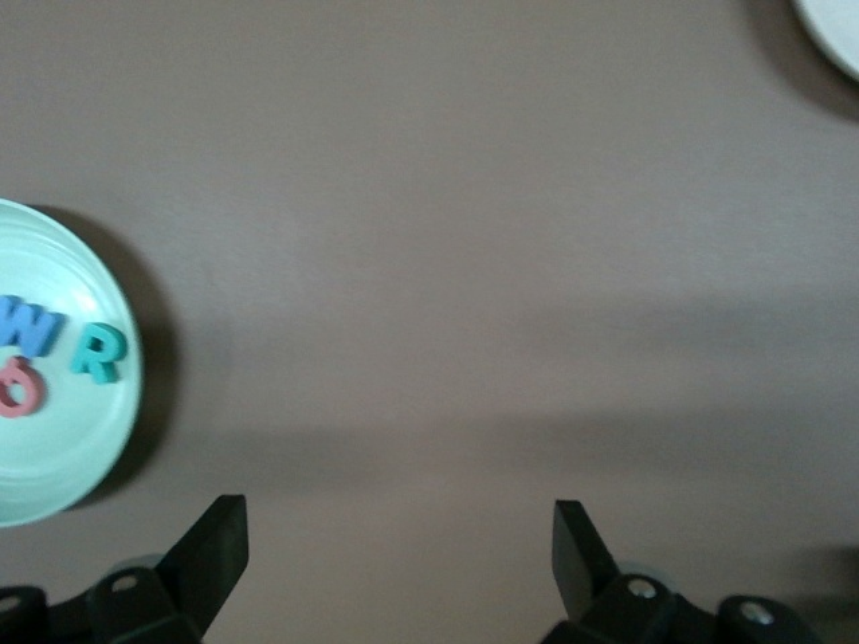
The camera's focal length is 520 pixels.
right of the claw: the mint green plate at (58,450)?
Nope.
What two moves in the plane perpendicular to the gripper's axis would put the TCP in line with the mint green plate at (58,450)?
22.8 cm to the left and 3.0 cm down.
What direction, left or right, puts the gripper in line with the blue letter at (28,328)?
Left.
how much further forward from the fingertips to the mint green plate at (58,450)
16.0 cm.
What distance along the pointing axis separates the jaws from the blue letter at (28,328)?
15.8 cm.
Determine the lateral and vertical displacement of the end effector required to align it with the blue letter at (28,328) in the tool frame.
24.0 cm to the left and 4.8 cm up.
